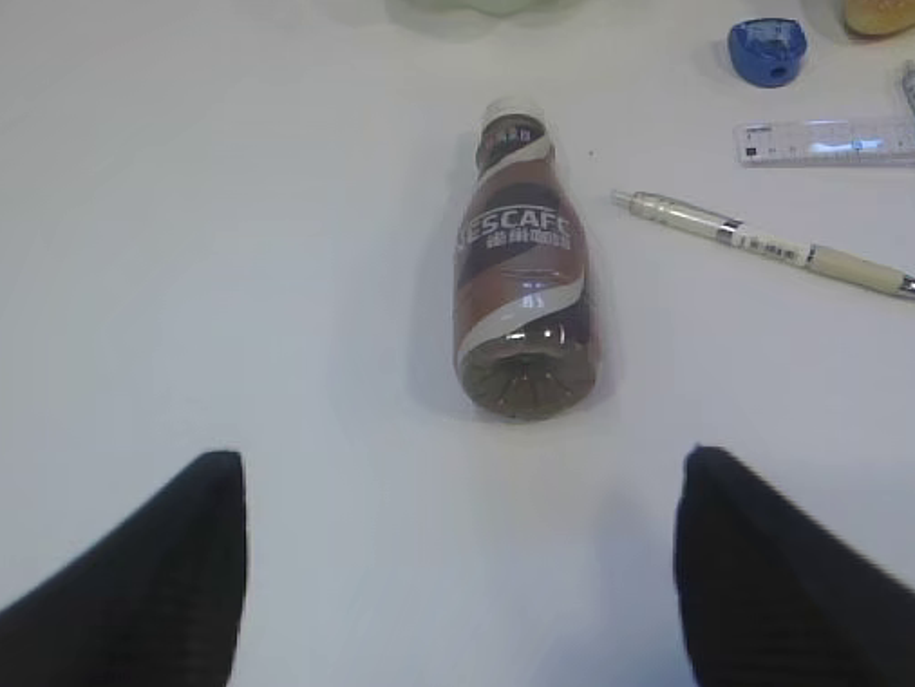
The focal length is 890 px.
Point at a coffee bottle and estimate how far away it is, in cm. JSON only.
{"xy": [525, 324], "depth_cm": 32.8}
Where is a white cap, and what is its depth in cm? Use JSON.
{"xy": [509, 103], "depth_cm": 43.5}
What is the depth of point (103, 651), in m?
0.074
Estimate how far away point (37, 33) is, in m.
0.549
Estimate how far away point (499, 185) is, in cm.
38.4
